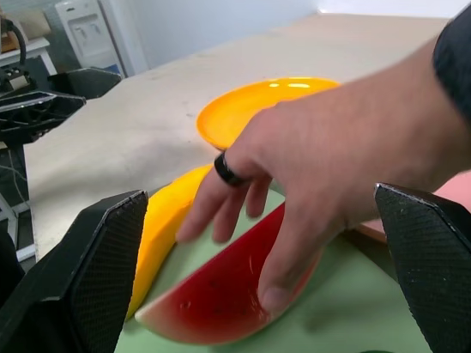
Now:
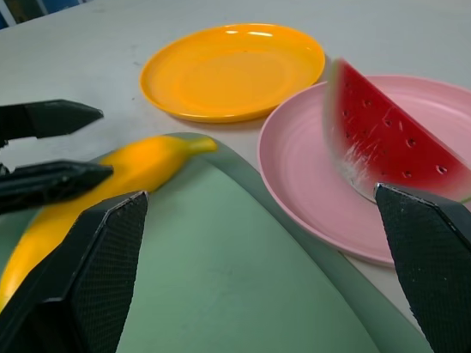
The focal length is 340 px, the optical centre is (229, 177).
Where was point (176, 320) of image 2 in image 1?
hidden
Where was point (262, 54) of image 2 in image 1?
[301, 101]
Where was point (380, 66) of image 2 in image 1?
hidden
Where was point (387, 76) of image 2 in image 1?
hidden
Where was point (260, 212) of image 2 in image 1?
hidden
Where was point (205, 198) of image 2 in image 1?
hidden
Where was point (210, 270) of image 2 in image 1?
hidden
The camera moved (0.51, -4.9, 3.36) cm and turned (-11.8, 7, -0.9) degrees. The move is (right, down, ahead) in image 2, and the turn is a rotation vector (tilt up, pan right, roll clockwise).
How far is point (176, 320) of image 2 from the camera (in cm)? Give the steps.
Same point in image 1: hidden, so can't triangulate
Depth by eye ≈ 20.1 cm
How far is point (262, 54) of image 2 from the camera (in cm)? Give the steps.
Same point in image 1: (301, 101)
Lens distortion: small
Corrected for the turn = (301, 101) rotated by (11.8, -7, 0.9) degrees = (264, 26)
Parallax in y = 26 − 54 = -28 px
Pixels from centre = 26 − 177 = -151 px
Depth = (focal length × move down − pixels from centre × move ahead) ÷ parallax = (340 × (-4.9) − (-151) × 3.36) ÷ (-28) = (-1666 − (-507.36)) ÷ (-28) = -1158.64 ÷ (-28) = 41.4 cm
